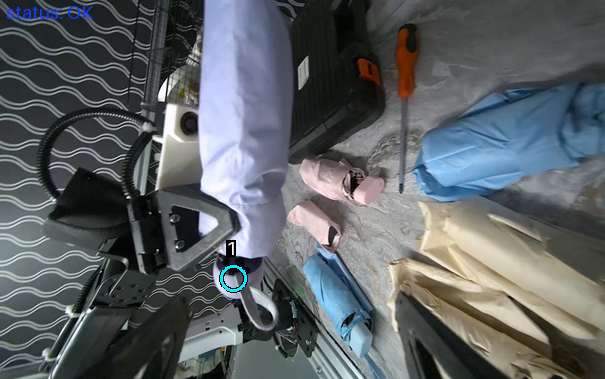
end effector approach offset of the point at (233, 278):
5.2 centimeters.
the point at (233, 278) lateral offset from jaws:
Left 4.6 centimeters.
